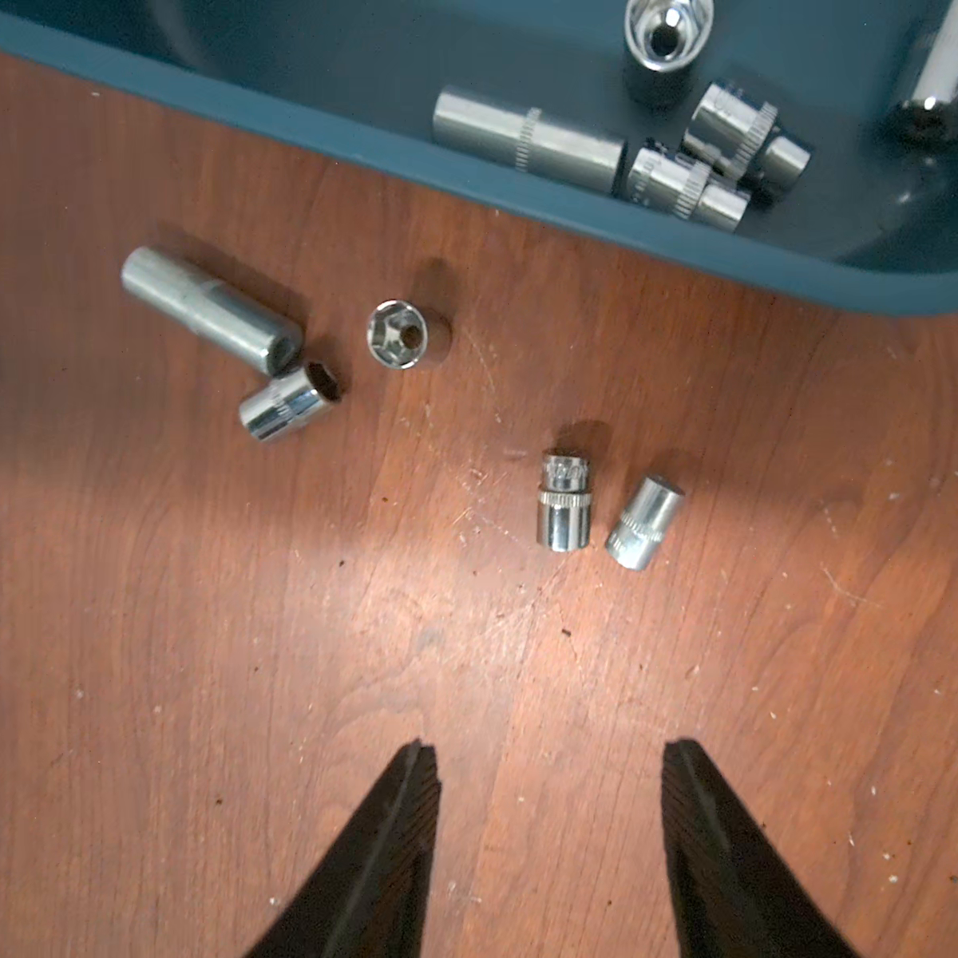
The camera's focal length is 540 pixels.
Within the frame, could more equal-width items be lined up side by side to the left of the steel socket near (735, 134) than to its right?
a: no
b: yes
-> b: yes
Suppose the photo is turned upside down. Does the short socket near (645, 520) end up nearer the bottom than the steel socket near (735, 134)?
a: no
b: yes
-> a: no
